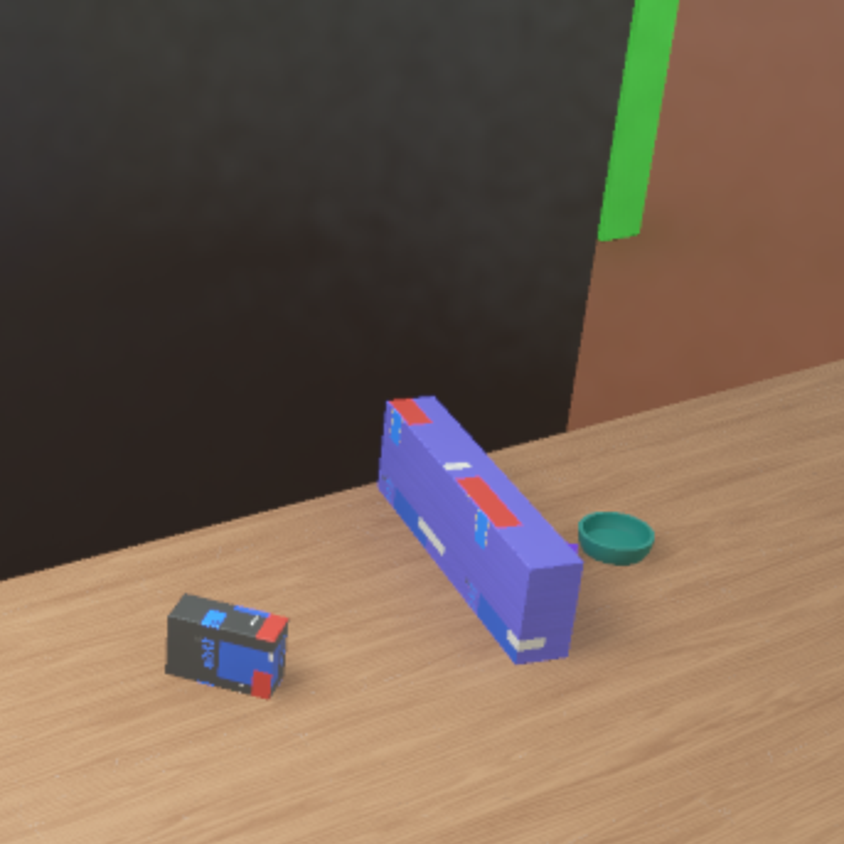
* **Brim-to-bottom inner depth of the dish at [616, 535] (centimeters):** 1.2
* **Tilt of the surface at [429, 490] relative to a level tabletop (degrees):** 90
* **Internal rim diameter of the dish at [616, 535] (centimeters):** 4.9
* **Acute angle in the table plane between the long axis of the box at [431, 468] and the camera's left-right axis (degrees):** 67
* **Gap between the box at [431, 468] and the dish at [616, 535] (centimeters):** 7.1
